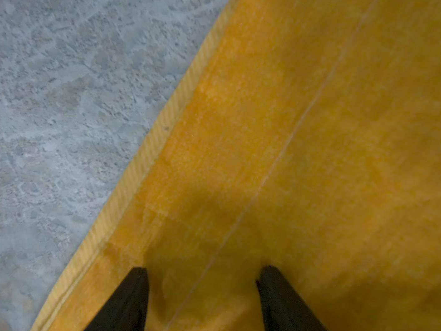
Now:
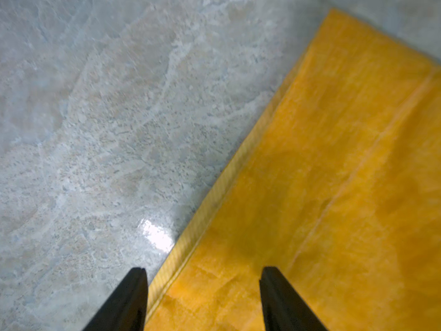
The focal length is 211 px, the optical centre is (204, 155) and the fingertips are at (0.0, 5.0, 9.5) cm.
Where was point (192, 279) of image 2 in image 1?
[138, 223]
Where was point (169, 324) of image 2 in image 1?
[111, 278]
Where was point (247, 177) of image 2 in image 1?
[205, 88]
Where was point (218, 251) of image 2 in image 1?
[170, 185]
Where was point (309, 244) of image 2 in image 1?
[279, 167]
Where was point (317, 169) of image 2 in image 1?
[289, 72]
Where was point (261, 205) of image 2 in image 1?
[221, 123]
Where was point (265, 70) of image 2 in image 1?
out of view
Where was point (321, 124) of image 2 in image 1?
[294, 8]
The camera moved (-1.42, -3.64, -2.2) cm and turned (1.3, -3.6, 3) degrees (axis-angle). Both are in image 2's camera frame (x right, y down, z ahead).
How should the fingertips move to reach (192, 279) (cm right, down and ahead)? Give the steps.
In image 1: (138, 223)
Lens distortion: small, but non-square pixels can throw off triangulation
Estimated depth ≈ 12.1 cm
Right of the camera ≈ -0.7 cm
Down from the camera ≈ 6.7 cm
Offset = (right, down, depth) - fingertips = (-0.7, 6.7, 12.1) - (0.0, 5.0, 9.5) = (-0.7, 1.7, 2.6) cm
Between the fingers? no
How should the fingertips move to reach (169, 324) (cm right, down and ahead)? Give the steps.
In image 1: (111, 278)
Lens distortion: small, but non-square pixels can throw off triangulation
Estimated depth ≈ 12.4 cm
Right of the camera ≈ -2.0 cm
Down from the camera ≈ 9.3 cm
Offset = (right, down, depth) - fingertips = (-2.0, 9.3, 12.4) - (0.0, 5.0, 9.5) = (-2.0, 4.3, 2.9) cm
Between the fingers? no
